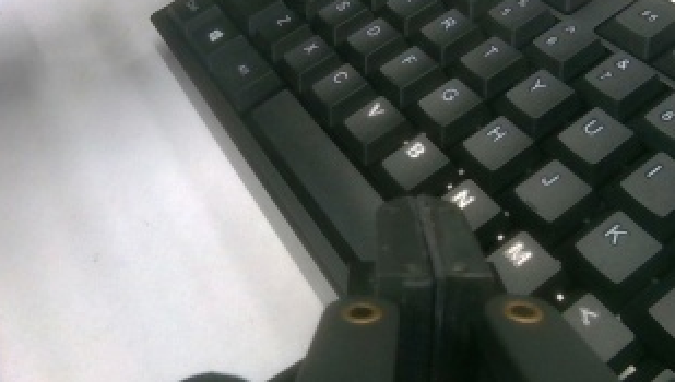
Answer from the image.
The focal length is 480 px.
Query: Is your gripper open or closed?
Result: Closed
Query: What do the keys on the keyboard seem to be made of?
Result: The keys seem to be made of dark plastic.
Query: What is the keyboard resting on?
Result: A white surface
Query: Estimate how far the space bar at column 315, row 164 lies from point column 614, row 239 in the physical scene. In cm, please.
Result: 8 centimetres
